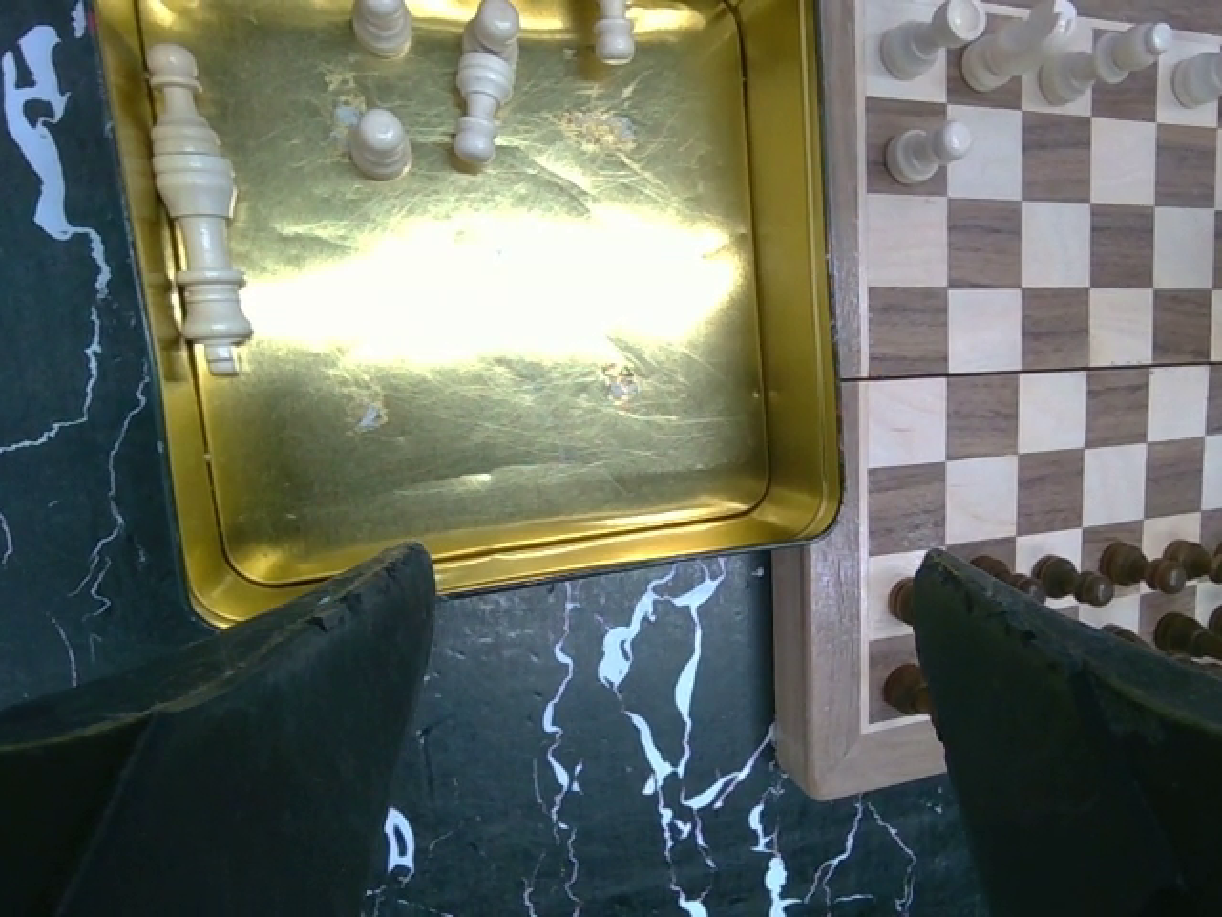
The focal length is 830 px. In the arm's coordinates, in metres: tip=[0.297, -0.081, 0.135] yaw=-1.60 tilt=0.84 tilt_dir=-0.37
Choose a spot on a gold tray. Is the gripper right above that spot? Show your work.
Gold tray: pixel (533, 390)
Spot straight below the gripper: (544, 489)
Error right in the picture ~ -0.003 m
Error up in the picture ~ 0.031 m
Picture right, in the arm's axes = (cos(yaw), sin(yaw)) = (cos(-1.60), sin(-1.60)) = (-0.029, -1.000)
Picture up, in the arm's axes = (-sin(yaw), cos(yaw)) = (1.000, -0.029)
Move = error right * picture right + error up * picture up = -0.003 * (-0.029, -1.000) + 0.031 * (1.000, -0.029) = (0.031, 0.002) m
Goal = tip + move = (0.297, -0.081) + (0.031, 0.002) = (0.328, -0.079) m
Distance to move = sqrt(0.031**2 + 0.002**2) = 0.031 m
Lined up (within 0.02 m)? 0.031 >= 0.02, so no
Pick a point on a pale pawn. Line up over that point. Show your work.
Pale pawn: pixel (921, 151)
Spot straight below the gripper: (544, 489)
Error right in the picture ~ 0.111 m
Error up in the picture ~ 0.104 m
Picture right, in the arm's axes = (cos(yaw), sin(yaw)) = (cos(-1.60), sin(-1.60)) = (-0.029, -1.000)
Picture up, in the arm's axes = (-sin(yaw), cos(yaw)) = (1.000, -0.029)
Move = error right * picture right + error up * picture up = 0.111 * (-0.029, -1.000) + 0.104 * (1.000, -0.029) = (0.101, -0.114) m
Goal = tip + move = (0.297, -0.081) + (0.101, -0.114) = (0.398, -0.195) m
Distance to move = sqrt(0.101**2 + (-0.114)**2) = 0.152 m
Lined up to begin with (within 0.02 m)? 0.152 >= 0.02, so no
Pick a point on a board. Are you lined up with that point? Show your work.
Board: pixel (1117, 373)
Spot straight below the gripper: (544, 489)
Error right in the picture ~ 0.207 m
Error up in the picture ~ 0.038 m
Picture right, in the arm's axes = (cos(yaw), sin(yaw)) = (cos(-1.60), sin(-1.60)) = (-0.029, -1.000)
Picture up, in the arm's axes = (-sin(yaw), cos(yaw)) = (1.000, -0.029)
Move = error right * picture right + error up * picture up = 0.207 * (-0.029, -1.000) + 0.038 * (1.000, -0.029) = (0.032, -0.208) m
Goal = tip + move = (0.297, -0.081) + (0.032, -0.208) = (0.329, -0.289) m
Distance to move = sqrt(0.032**2 + (-0.208)**2) = 0.210 m
Lined up (within 0.02 m)? 0.210 >= 0.02, so no
